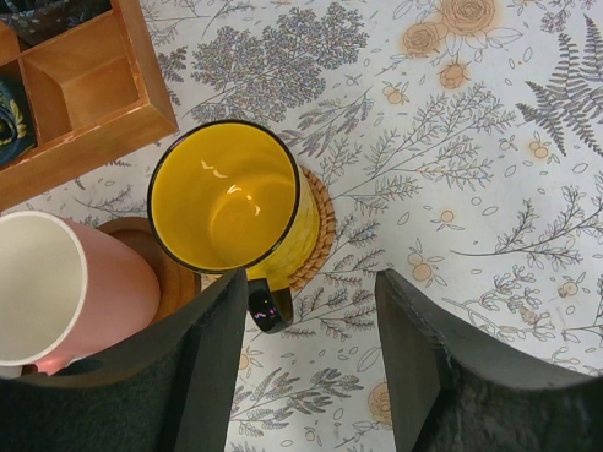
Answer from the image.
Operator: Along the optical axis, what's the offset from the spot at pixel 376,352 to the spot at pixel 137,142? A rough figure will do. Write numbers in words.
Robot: sixty millimetres
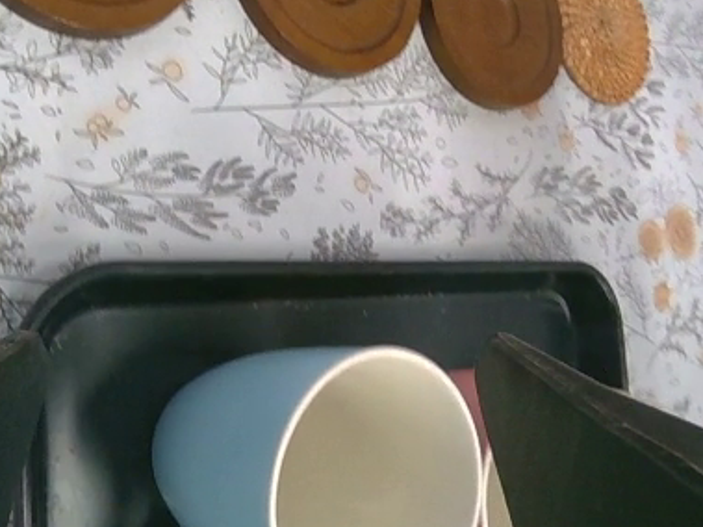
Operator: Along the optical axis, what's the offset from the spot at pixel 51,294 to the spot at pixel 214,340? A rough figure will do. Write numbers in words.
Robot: sixty-one millimetres
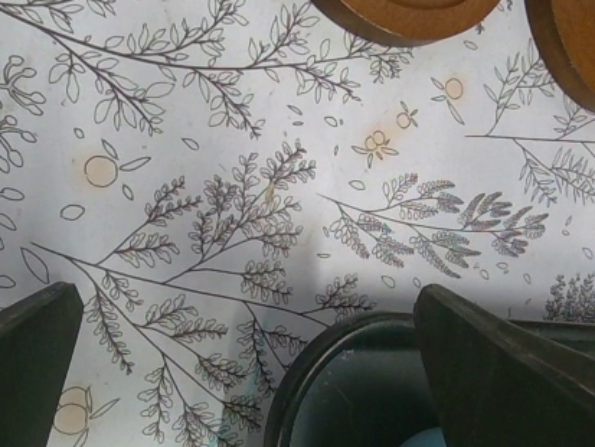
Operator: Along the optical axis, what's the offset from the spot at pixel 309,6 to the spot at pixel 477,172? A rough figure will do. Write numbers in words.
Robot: thirty-nine millimetres
